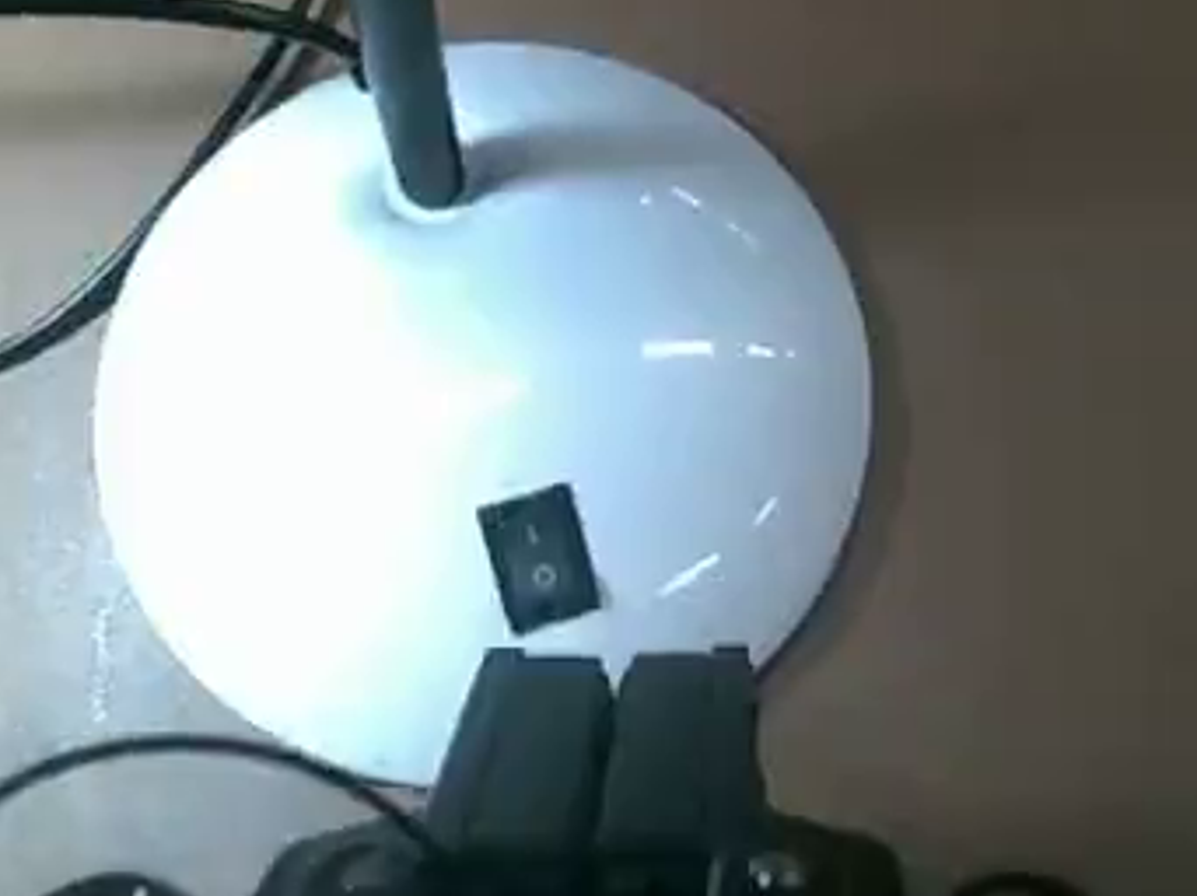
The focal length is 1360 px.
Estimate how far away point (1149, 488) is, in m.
0.257
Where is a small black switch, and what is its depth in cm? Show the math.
Pixel: (533, 537)
Endpoints: (522, 498), (556, 619)
Size in pixels = √((556 - 522)² + (619 - 498)²) = 126 px
Real size ≈ 2.0 cm
Distance = focal length × real size / size in pixels = 1360 × 2.0 / 126 = 21.6 cm
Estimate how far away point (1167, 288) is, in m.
0.271
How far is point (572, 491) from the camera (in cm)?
21.7
